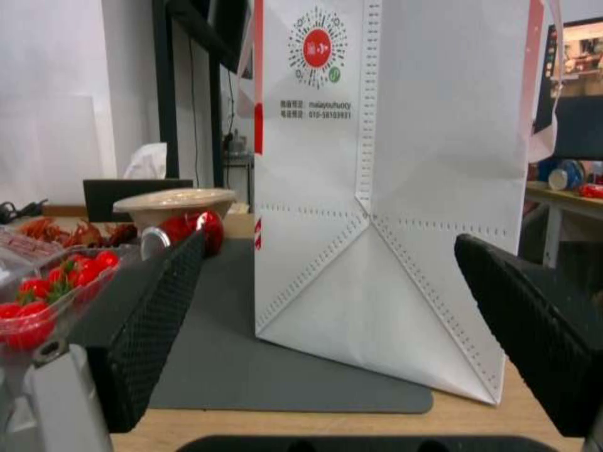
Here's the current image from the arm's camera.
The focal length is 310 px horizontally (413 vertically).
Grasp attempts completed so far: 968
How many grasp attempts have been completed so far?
A total of 968 grasp attempts have been completed so far.
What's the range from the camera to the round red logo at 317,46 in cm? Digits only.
23.2
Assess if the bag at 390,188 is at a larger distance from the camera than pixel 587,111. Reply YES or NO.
NO
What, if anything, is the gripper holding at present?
The gripper does not appear to be holding anything, as its jaws are wide open.
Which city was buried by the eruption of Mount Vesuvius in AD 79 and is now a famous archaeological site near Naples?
The city was Pompeii.
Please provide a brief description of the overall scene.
A white bag with printed markings stands upright on a wooden table that is partly covered by a dark grey mat. Red fruit in a clear container, a red can and a covered bowl are on the left. The background shows pale walls and another table on the right.
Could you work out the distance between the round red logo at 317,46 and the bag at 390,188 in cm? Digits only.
9.7
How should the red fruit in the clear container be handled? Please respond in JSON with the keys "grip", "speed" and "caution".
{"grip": "gentle", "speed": "slow", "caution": "Avoid squeezing, since the fruit may bruise or burst."}
